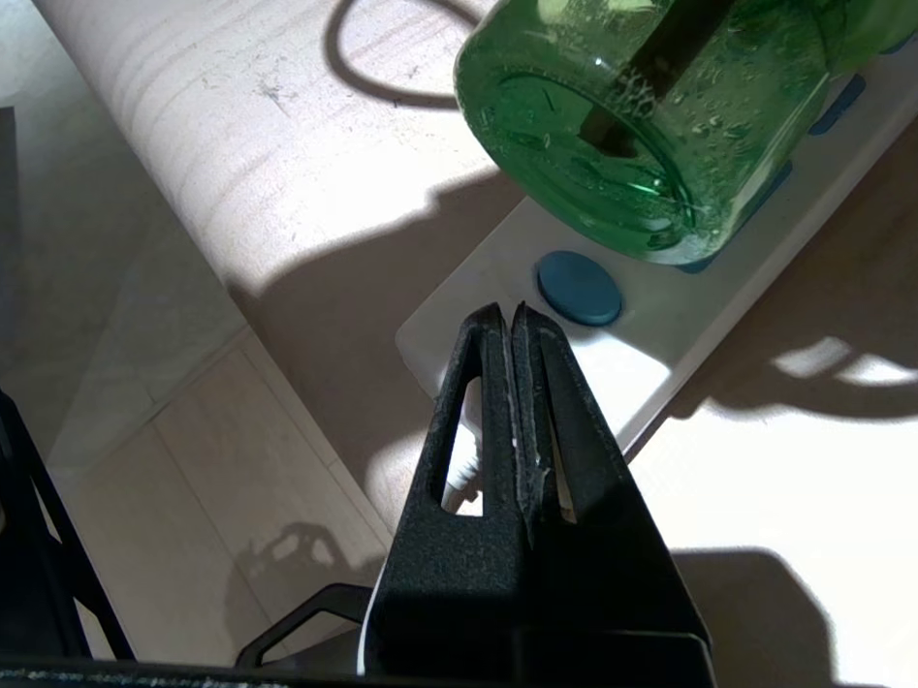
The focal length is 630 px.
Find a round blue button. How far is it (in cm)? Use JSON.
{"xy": [579, 289], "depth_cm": 13.0}
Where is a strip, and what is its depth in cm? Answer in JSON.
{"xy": [653, 329], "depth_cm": 12.9}
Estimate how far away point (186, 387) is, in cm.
103.7
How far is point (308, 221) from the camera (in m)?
0.198
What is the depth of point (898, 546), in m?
0.117
